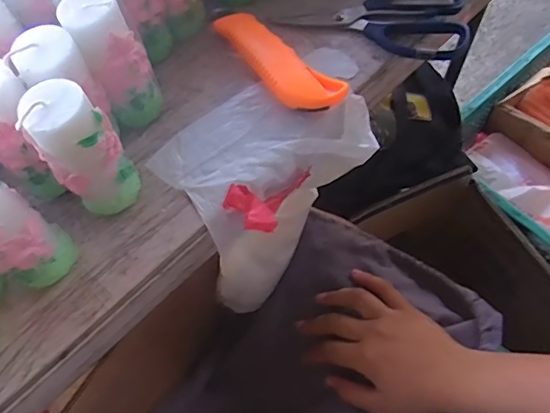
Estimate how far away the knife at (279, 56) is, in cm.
40.6
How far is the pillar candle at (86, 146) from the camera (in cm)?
31.7
